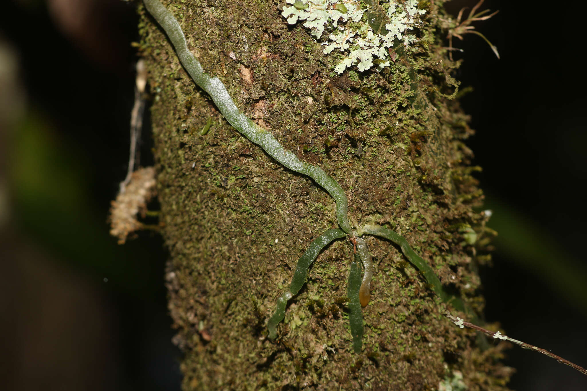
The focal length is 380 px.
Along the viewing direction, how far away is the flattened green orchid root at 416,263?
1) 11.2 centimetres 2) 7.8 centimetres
2
